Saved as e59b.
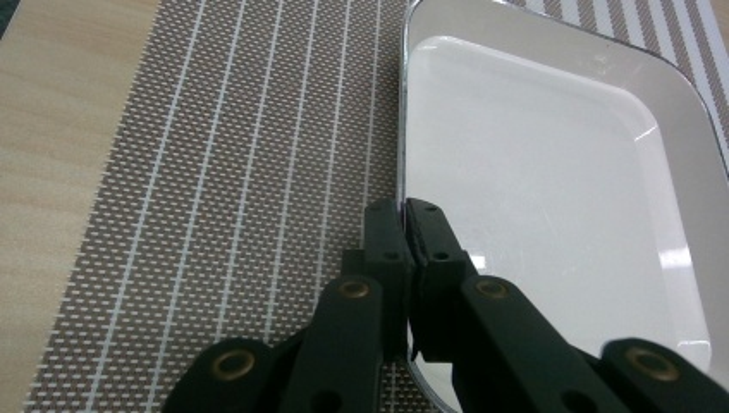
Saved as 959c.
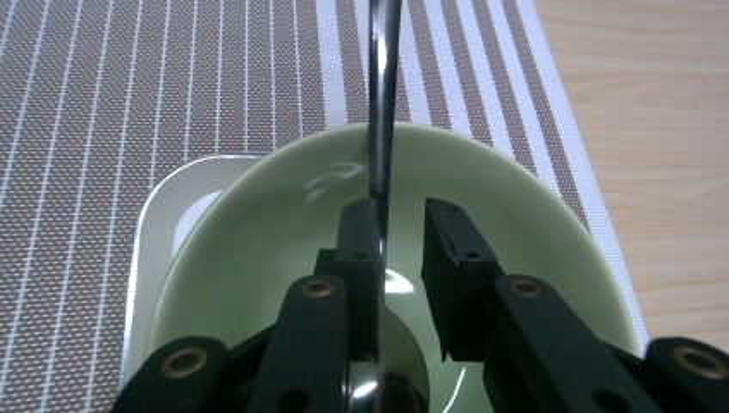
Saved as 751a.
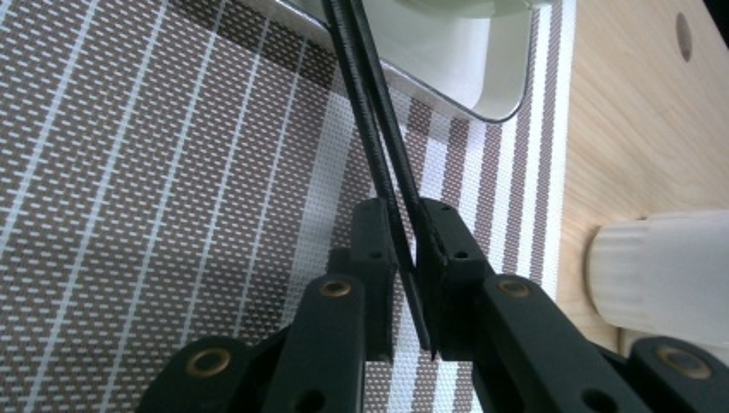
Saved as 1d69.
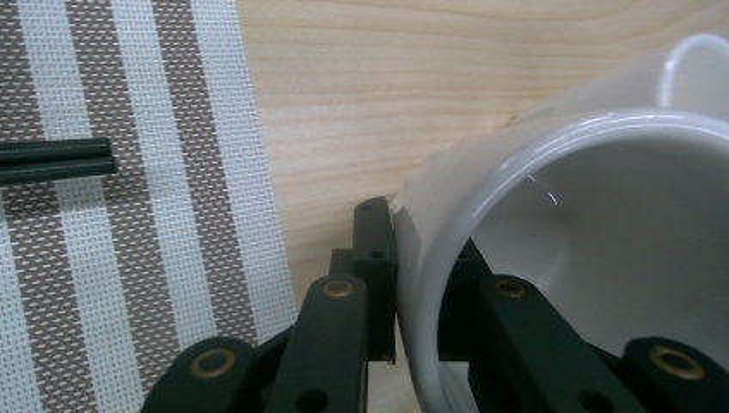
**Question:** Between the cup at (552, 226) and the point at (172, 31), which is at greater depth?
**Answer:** the cup at (552, 226)

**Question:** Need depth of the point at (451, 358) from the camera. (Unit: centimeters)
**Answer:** roughly 7.9 cm

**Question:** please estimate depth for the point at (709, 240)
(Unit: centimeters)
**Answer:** roughly 9.4 cm

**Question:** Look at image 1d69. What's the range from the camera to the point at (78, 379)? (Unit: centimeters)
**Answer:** roughly 10.3 cm

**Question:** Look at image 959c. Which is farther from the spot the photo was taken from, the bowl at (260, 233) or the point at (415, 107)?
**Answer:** the point at (415, 107)

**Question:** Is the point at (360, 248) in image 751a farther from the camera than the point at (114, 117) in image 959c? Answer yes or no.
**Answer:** no

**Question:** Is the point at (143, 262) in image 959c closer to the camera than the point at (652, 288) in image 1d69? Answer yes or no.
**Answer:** no

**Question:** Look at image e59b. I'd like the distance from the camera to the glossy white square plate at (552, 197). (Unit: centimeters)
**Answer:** roughly 14.9 cm

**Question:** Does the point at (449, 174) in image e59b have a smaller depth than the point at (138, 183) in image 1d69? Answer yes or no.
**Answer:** no

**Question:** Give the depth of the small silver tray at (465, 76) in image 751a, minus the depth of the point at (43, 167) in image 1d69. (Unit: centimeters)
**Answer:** 7.4 cm

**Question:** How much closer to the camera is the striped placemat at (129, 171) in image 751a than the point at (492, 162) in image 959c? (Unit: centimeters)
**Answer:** 2.6 cm

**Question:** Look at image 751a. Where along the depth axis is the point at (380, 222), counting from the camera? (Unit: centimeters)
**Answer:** roughly 8.8 cm

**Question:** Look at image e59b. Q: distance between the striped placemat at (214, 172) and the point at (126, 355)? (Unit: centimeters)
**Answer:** roughly 5.4 cm

